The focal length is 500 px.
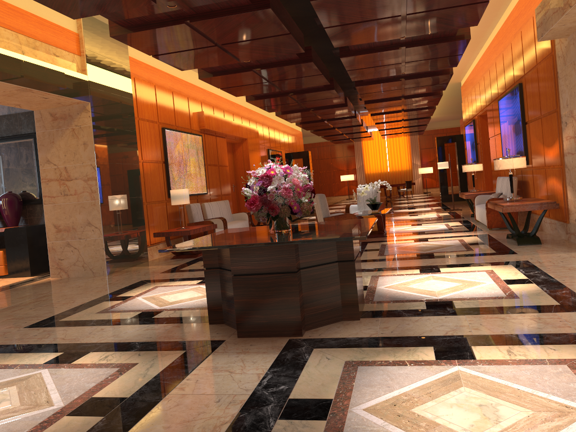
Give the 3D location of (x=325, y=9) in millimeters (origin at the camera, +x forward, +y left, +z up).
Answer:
(6187, -471, 2311)

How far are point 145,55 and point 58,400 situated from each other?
8186 mm

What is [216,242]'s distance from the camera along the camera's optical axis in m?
4.02

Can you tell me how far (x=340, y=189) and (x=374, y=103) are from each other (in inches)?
678

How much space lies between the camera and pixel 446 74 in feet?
36.2

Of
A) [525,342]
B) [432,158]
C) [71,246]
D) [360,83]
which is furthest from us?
[432,158]

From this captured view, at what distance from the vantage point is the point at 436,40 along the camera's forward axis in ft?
27.2

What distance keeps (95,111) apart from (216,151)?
539 centimetres

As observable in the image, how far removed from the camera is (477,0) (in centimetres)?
634

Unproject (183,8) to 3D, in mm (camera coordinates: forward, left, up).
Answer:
(5958, 1247, 2246)

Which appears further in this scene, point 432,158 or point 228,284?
point 432,158

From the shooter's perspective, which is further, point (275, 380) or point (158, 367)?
point (158, 367)

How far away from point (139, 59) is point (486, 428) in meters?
9.15

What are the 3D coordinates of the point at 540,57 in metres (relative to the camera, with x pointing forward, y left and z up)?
(7.55, -3.83, 2.10)

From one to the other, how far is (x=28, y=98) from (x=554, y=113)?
7.54 m

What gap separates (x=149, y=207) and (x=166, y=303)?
4409mm

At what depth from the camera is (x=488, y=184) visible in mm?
13992

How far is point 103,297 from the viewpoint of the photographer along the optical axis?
238 inches

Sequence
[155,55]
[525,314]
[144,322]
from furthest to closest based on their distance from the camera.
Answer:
[155,55] > [144,322] > [525,314]

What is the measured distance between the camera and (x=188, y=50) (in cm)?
741

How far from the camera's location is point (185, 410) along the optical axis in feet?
8.71

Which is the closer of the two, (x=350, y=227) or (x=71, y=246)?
(x=350, y=227)

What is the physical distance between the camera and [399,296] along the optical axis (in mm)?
4738
